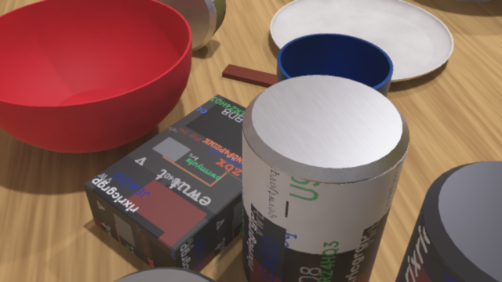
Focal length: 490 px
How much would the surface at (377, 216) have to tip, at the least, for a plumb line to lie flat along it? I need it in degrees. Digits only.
1
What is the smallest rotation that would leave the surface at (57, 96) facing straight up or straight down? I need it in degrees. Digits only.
36
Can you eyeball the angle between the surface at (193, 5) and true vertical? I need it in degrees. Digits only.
0
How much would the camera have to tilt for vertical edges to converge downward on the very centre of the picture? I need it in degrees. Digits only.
49
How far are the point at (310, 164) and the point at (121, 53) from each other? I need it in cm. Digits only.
27.4
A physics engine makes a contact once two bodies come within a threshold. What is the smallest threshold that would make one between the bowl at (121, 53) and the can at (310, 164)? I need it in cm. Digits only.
8.7
